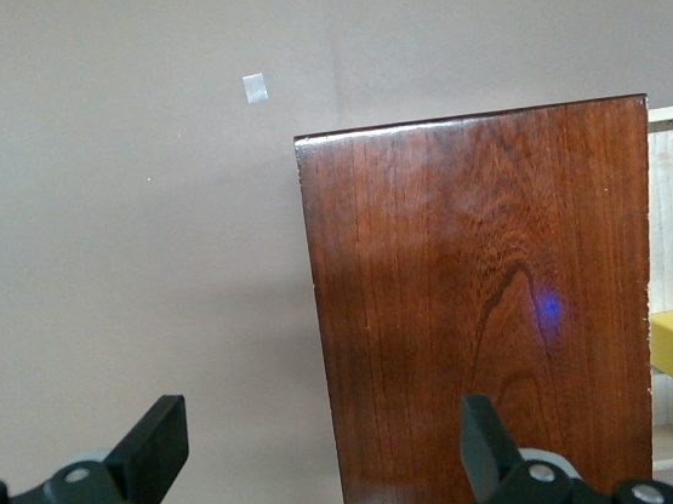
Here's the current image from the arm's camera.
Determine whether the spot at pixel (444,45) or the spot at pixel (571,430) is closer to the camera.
spot at pixel (571,430)
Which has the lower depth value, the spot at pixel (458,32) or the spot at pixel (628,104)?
spot at pixel (628,104)
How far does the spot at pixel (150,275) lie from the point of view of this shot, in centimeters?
58.0
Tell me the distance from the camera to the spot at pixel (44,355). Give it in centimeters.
60.3
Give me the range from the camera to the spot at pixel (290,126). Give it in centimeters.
54.4
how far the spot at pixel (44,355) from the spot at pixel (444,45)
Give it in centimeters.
62.4
